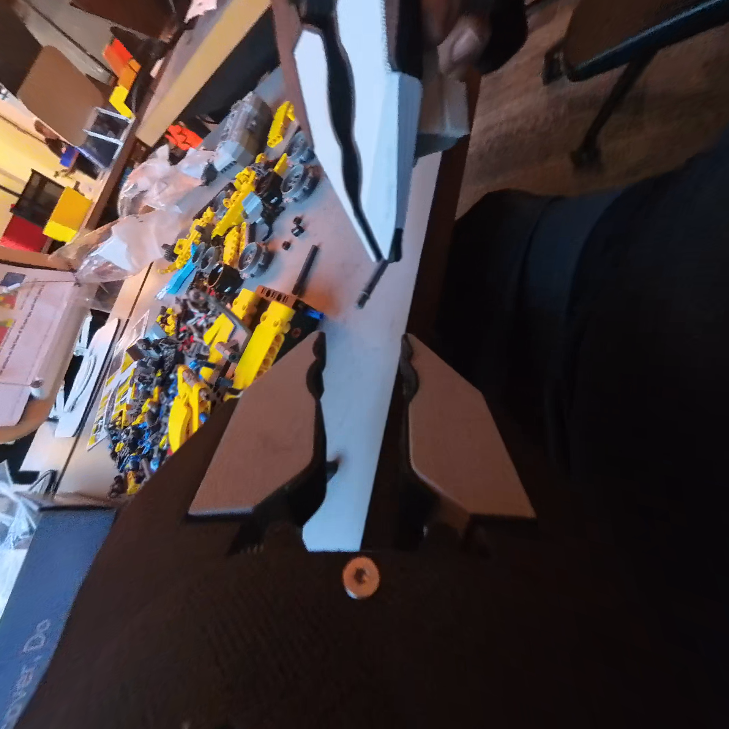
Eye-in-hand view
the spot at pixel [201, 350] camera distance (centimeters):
30.9
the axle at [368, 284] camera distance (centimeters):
15.4
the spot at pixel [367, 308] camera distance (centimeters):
19.0
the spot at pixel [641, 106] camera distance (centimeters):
76.7
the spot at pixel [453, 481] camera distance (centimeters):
6.9
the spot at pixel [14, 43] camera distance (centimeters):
122.3
